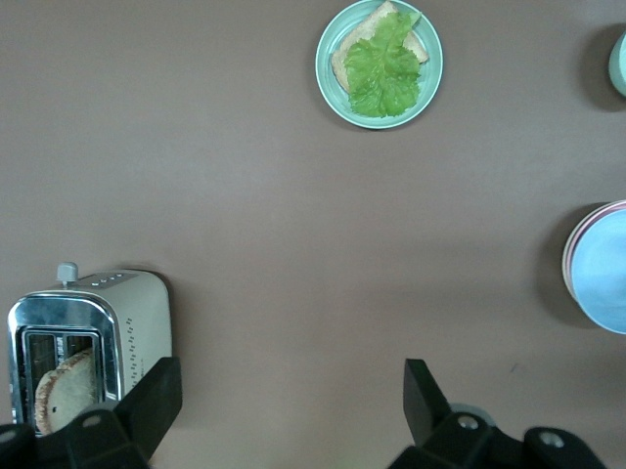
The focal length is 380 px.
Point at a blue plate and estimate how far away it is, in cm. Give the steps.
Location: (599, 259)
Edges: (598, 220), (598, 324)
Size in the image = 324 - 220 = 104 px
Actual size: about 16.6 cm
Depth = focal length * actual size / size in the image = 380 * 16.6 / 104 = 60.7 cm
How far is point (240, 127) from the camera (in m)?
0.629
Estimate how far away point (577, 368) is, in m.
0.651
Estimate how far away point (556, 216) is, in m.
0.627
